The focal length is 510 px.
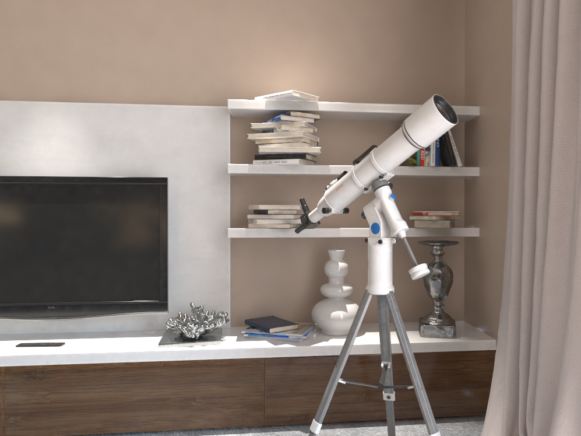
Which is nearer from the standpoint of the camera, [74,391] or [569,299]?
[569,299]

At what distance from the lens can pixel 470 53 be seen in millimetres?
2797

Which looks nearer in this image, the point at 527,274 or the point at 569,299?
the point at 569,299

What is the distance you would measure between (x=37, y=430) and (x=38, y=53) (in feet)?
6.12

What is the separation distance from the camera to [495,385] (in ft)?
6.66

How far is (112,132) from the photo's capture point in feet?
9.23

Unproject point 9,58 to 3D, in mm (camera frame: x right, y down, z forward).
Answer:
(-1456, -835, 2842)

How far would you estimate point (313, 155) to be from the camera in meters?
2.72

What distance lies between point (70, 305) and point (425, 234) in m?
1.83

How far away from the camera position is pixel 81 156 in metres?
2.81

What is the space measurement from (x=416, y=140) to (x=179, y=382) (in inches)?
62.0

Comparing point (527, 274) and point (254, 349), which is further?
point (254, 349)

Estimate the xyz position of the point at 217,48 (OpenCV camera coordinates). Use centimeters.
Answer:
(-39, -93, 286)

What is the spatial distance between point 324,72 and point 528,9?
4.01 feet

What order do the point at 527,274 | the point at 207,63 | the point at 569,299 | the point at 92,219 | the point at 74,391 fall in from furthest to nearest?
the point at 207,63 > the point at 92,219 > the point at 74,391 > the point at 527,274 > the point at 569,299

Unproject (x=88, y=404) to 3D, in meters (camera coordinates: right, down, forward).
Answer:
(-0.90, 0.84, 2.42)

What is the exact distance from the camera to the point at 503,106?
2375 millimetres

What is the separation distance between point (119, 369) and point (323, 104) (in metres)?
1.60

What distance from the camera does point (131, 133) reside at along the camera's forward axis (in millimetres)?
2814

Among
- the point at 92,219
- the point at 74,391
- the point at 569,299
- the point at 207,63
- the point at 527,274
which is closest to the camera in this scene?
the point at 569,299

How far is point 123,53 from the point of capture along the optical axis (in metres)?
2.85

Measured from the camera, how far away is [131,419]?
243 centimetres

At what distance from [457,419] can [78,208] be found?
7.05 ft
